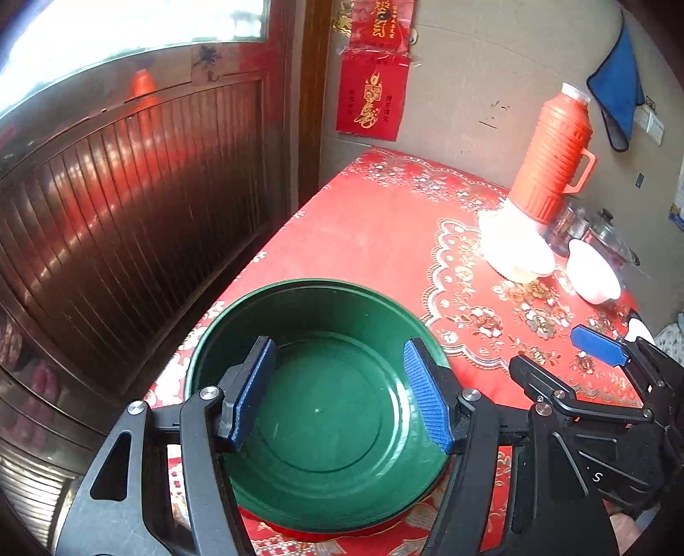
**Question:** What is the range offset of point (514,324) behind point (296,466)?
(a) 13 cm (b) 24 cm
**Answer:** a

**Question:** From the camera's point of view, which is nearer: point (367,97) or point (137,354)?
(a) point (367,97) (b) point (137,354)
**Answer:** b

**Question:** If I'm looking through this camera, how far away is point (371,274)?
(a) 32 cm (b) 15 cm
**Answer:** a

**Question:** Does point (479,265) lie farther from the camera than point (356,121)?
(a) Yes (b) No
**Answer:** b

